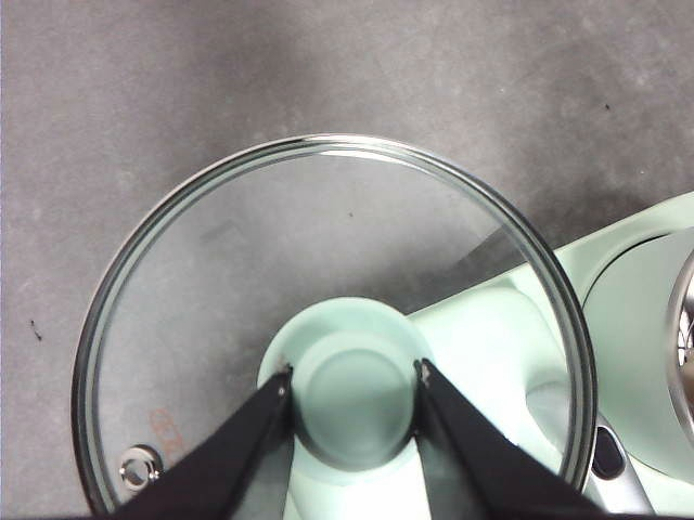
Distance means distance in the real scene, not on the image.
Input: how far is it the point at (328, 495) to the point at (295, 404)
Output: 6.0 inches.
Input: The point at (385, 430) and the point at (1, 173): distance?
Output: 14.7 inches.
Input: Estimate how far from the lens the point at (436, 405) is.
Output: 3.8 inches.
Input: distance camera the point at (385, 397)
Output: 4.1 inches.
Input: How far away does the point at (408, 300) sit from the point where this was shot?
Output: 14.3 inches.
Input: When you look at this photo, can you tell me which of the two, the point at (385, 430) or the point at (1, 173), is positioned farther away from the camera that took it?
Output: The point at (1, 173).
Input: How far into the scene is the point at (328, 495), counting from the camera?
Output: 9.2 inches.
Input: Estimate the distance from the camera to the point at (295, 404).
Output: 4.2 inches.
